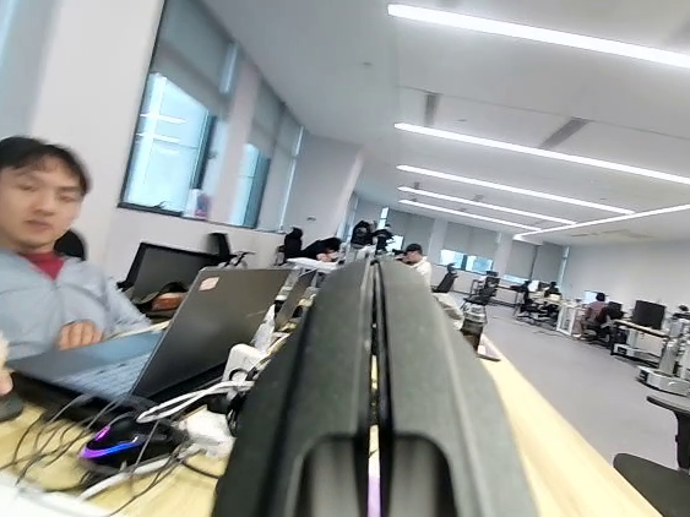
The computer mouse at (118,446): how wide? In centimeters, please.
Somewhere near 6.1cm.
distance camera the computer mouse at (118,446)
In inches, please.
The computer mouse at (118,446) sits about 17.7in away.
